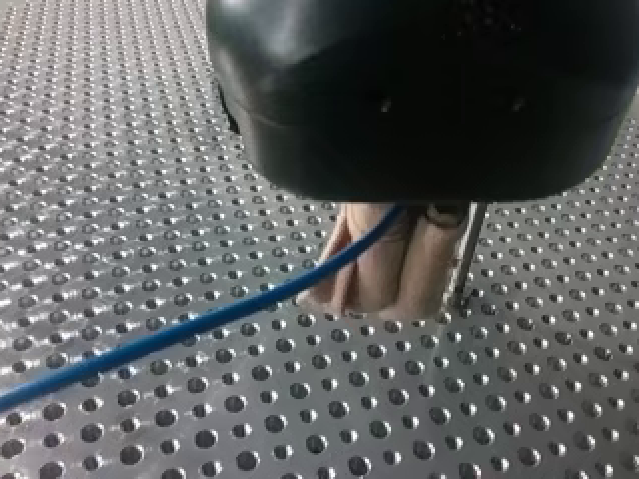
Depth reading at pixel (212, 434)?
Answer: About 25.0 cm
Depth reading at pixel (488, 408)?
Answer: About 26.6 cm
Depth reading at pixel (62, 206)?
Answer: About 37.3 cm
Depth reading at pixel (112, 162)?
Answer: About 41.6 cm
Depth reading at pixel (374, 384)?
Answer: About 27.3 cm
